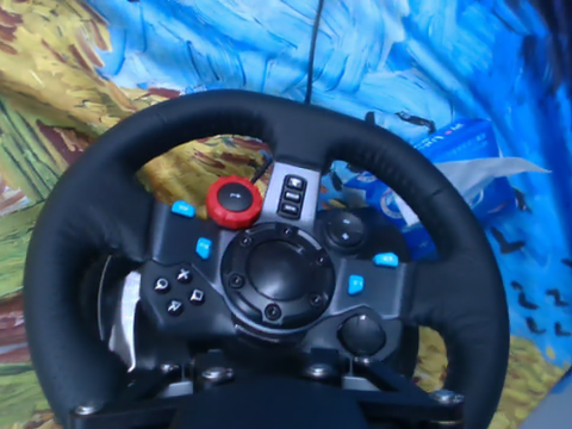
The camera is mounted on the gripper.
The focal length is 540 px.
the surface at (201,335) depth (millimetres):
293
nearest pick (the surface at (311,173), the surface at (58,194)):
surface at (58,194)
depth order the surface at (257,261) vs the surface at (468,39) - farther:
surface at (468,39)
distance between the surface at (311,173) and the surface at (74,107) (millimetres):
184
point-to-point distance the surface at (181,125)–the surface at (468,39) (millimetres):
308
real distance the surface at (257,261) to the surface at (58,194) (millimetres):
116
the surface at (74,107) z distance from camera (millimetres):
395
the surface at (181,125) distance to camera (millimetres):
344
